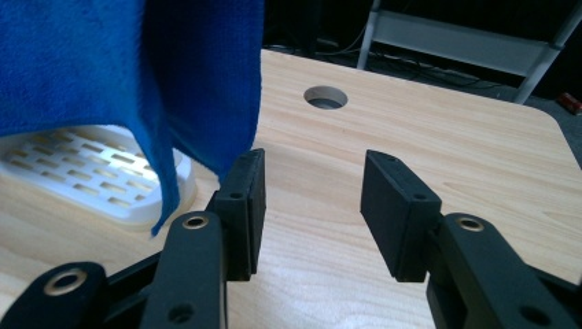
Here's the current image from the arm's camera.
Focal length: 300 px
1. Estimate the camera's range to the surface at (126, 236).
20.0 cm
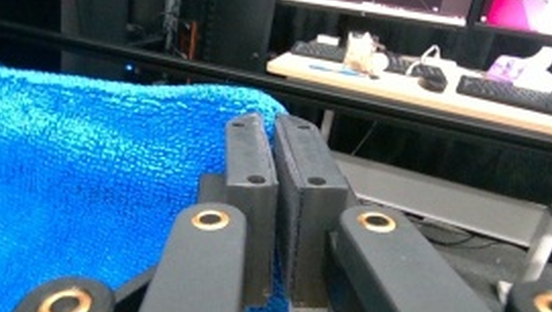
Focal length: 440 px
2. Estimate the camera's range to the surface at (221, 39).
177.1 cm
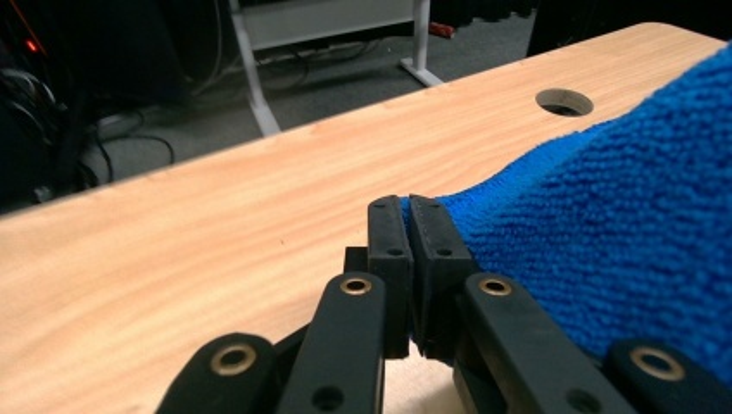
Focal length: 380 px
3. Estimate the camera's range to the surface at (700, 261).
8.5 cm
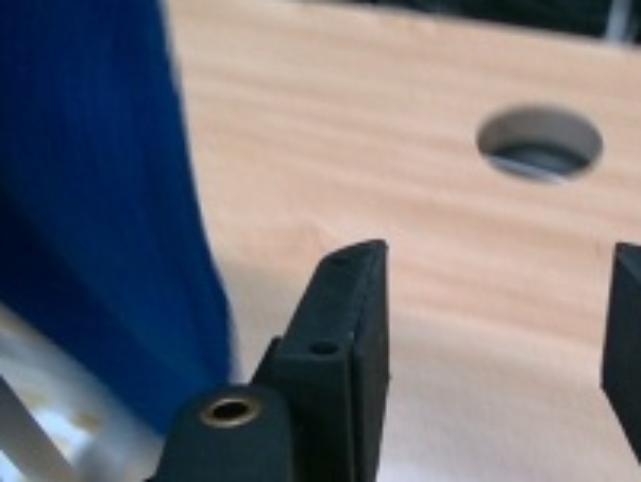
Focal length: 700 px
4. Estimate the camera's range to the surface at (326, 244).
24.1 cm
